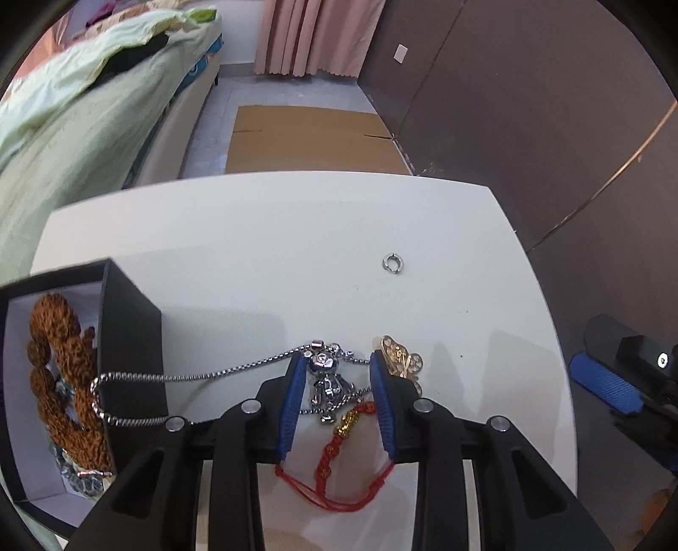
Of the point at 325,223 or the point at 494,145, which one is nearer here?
the point at 325,223

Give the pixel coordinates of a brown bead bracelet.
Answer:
[55,373]

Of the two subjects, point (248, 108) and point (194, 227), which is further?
point (248, 108)

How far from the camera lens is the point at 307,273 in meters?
0.149

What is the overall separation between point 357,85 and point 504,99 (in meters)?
1.154

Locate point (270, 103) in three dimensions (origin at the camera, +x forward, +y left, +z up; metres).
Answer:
(0.965, 0.323, 0.882)

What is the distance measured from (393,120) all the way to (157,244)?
1183 millimetres

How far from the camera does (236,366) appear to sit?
0.393 ft

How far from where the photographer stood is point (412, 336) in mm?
148

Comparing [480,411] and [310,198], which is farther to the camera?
[310,198]

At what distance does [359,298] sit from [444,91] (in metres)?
0.917

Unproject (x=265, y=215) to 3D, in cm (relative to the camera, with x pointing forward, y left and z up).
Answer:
(15.9, 4.7, 4.8)

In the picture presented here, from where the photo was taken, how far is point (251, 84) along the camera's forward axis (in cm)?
103.3

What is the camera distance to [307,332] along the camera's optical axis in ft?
0.445

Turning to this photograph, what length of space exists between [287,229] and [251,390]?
9.8cm

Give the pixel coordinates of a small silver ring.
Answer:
[393, 263]

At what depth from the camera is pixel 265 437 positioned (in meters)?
0.064

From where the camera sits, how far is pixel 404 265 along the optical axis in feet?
0.549

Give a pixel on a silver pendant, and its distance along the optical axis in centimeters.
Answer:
[326,383], 12.4 centimeters

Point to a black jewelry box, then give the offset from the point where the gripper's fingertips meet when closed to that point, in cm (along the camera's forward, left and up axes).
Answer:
(126, 334), offset (-5.5, 8.2, 1.8)

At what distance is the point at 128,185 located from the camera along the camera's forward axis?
31.3 cm

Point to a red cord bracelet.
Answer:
(339,479)

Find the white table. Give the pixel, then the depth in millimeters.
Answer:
[263, 237], 153 millimeters
